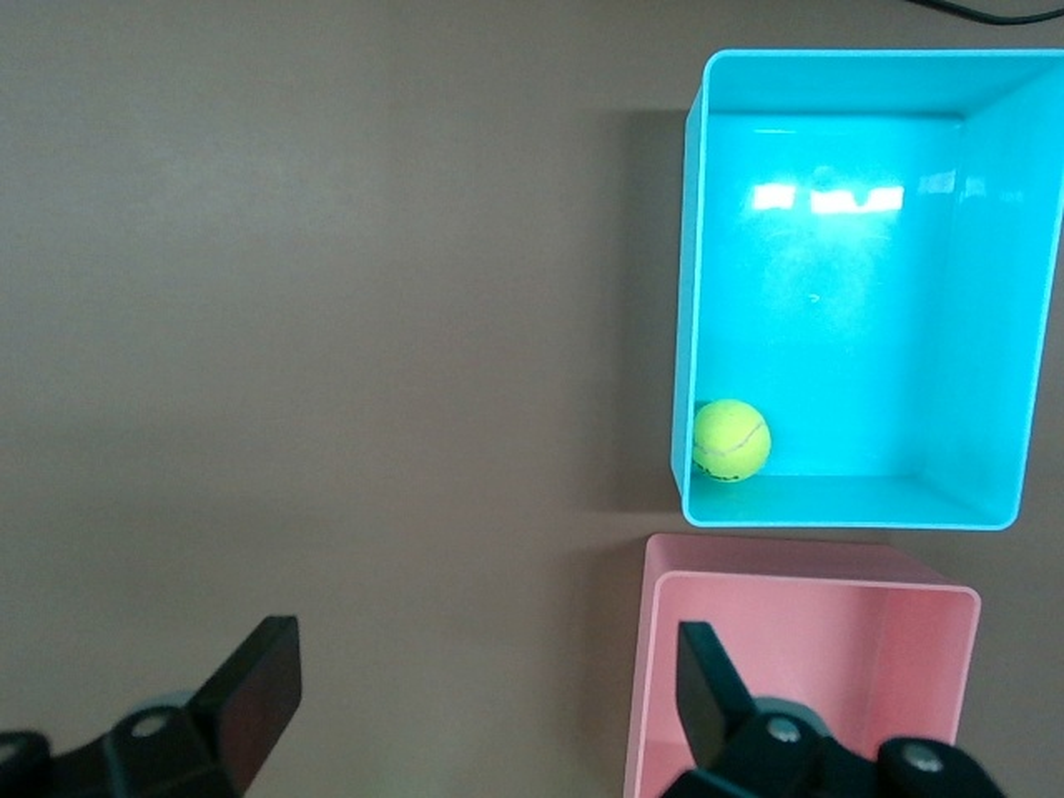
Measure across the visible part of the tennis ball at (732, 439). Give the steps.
Real size ≈ 6.4 cm
Edges: (732, 399), (732, 479)
Size in pixels = 479 - 399 = 80 px
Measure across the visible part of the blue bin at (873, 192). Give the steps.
Real size ≈ 32.4 cm
Edges: (865, 526), (871, 52)
Size in pixels = √((871 - 865)² + (526 - 52)²) = 474 px
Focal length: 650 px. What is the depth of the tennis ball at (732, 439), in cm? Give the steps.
Distance from the camera = focal length · real size / size in pixels = 650 · 6.4 / 80 = 52.0 cm
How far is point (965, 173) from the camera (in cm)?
50.8
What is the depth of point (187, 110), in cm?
51.2
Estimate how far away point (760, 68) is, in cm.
43.9
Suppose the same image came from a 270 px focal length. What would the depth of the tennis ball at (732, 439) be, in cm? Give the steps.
Distance from the camera = focal length · real size / size in pixels = 270 · 6.4 / 80 = 21.6 cm
